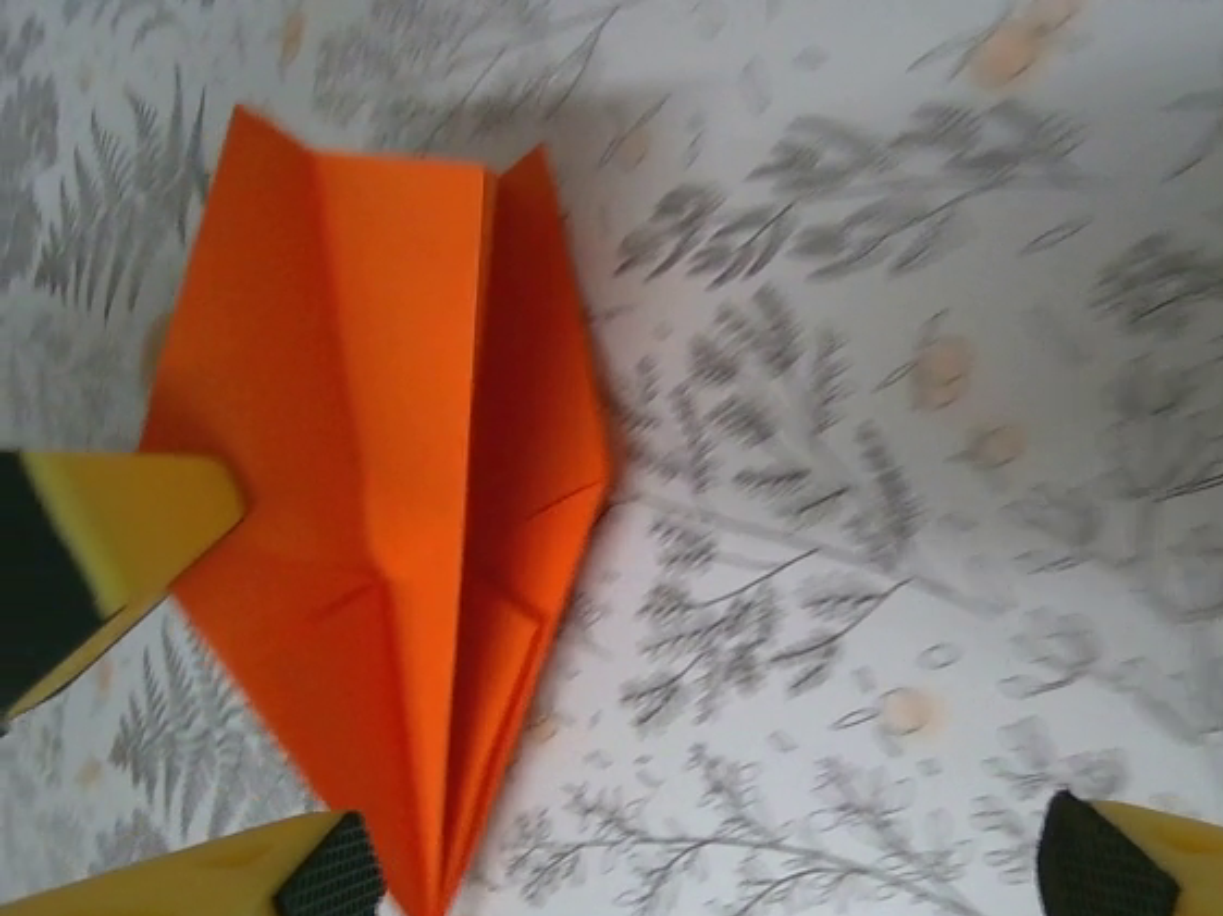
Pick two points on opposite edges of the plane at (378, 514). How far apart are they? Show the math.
True span: about 10.1 cm
Opposite edges: (142, 442), (575, 575)
Span in pixels = sqrt((575 - 142)^2 + (575 - 442)^2) = 453 px
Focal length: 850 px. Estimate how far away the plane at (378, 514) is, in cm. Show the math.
Depth = focal length * true span / span in pixels = 850 * 10.1 / 453 = 19.0 cm
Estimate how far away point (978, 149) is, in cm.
16.5
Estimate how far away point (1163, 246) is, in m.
0.147
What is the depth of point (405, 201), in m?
0.182
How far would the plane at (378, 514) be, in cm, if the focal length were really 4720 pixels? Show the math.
Depth = focal length * true span / span in pixels = 4720 * 10.1 / 453 = 105.2 cm
